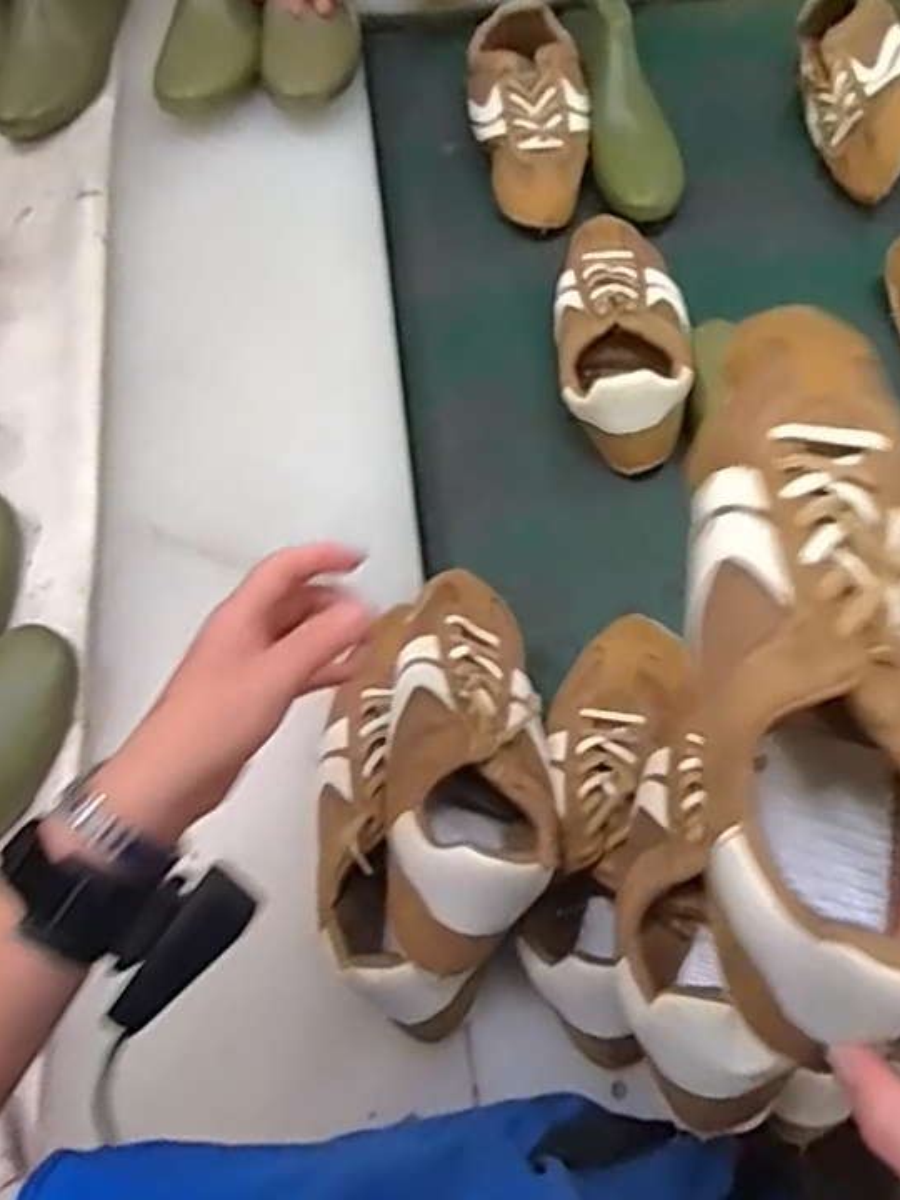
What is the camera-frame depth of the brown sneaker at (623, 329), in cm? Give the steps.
Edges: (613, 215), (633, 476)
Physical size parallel to the image plane ≈ 21.9 cm
Size in the image = sqrt((633 - 613)^2 + (476 - 215)^2) = 262 px
Focal length ≈ 940 px
Distance from the camera = focal length * physical size / size in the image = 940 * 21.9 / 262 = 78.6 cm
